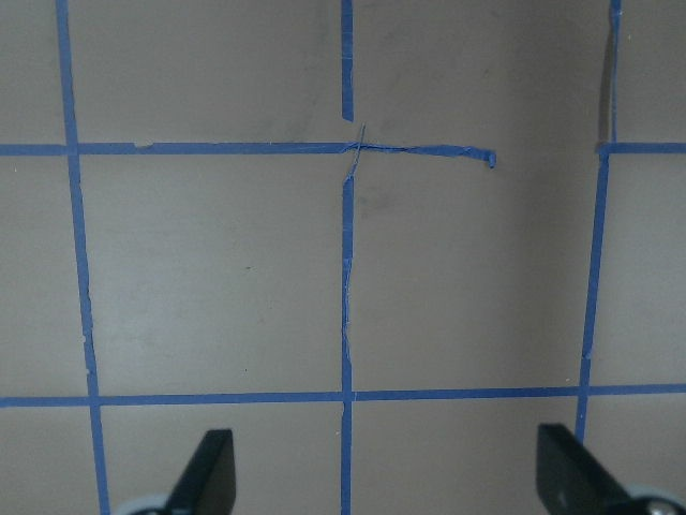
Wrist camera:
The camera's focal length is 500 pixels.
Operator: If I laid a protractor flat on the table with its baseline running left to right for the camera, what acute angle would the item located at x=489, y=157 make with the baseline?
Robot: about 2 degrees
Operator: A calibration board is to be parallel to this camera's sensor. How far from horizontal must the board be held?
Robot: about 10 degrees
